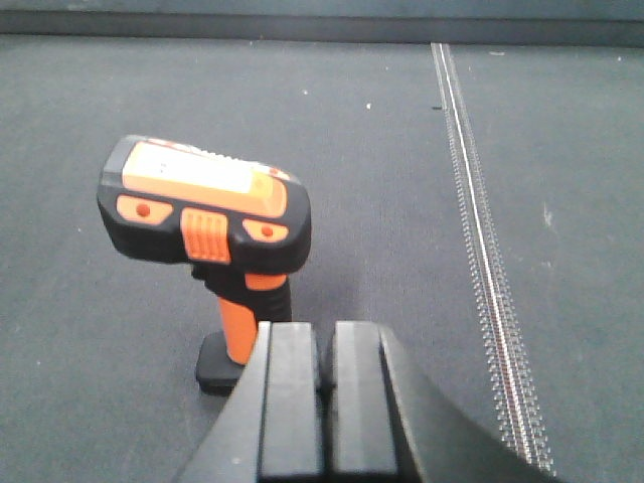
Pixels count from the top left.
### point (63, 380) or point (253, 221) nearer to camera
point (253, 221)

### I'm wondering how far point (626, 384) is from point (135, 252). Use cm. No need to be exact. Say it as you would aloud.
thirty-four centimetres

### What's the z-distance of point (307, 177) from the camera? Use cm. No need to be exact. Say it as you would aloud.
fifty-four centimetres

### Estimate the distance between the camera and point (135, 252). Use cm. No need to be exact. Say it as you would aloud.
twenty-four centimetres

